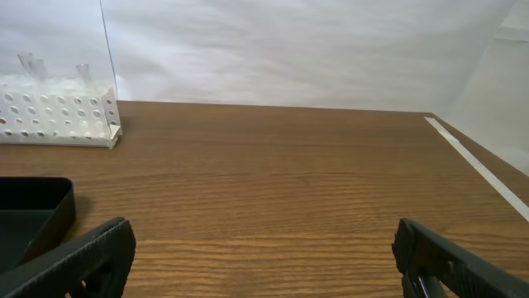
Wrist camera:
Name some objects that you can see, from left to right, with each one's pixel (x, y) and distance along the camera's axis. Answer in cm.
white test tube rack: [30, 117]; 40.1 cm
black plastic bin: [36, 213]; 31.1 cm
clear test tube: [38, 66]; 42.3 cm
clear test tube: [83, 69]; 48.0 cm

